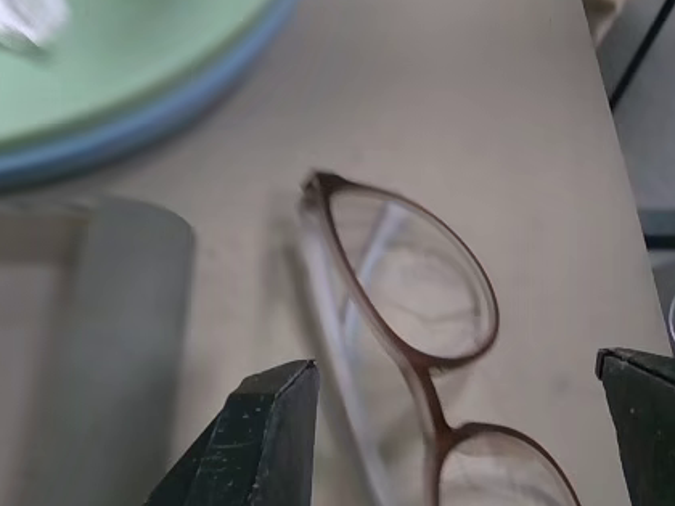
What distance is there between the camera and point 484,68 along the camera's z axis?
195 mm

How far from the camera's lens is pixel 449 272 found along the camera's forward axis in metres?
0.159

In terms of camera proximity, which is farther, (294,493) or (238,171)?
(238,171)

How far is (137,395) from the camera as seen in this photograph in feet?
0.450

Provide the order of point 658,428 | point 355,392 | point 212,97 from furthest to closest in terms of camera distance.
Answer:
1. point 212,97
2. point 355,392
3. point 658,428

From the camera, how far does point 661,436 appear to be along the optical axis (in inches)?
3.09

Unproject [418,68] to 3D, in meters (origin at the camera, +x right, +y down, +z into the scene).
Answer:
(0.025, -0.055, 0.194)

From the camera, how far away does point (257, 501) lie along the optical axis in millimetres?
66

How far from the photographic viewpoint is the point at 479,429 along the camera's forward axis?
0.456 ft

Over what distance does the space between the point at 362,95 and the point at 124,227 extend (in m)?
0.076

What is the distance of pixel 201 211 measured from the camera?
0.163 meters

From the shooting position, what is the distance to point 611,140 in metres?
0.183

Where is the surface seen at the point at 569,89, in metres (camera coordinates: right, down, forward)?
(0.071, -0.050, 0.191)

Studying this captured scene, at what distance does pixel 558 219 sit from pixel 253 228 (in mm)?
81

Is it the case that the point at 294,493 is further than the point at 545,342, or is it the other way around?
the point at 545,342

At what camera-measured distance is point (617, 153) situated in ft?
0.595

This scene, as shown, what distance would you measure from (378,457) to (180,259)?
6.6cm

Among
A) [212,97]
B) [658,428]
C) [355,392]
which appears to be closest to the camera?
[658,428]

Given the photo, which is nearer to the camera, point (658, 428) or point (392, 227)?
point (658, 428)

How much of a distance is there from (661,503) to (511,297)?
0.083m

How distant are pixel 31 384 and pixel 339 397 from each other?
0.216ft

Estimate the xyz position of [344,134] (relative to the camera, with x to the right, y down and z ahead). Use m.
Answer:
(0.002, -0.033, 0.179)

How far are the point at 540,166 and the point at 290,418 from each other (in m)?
0.123
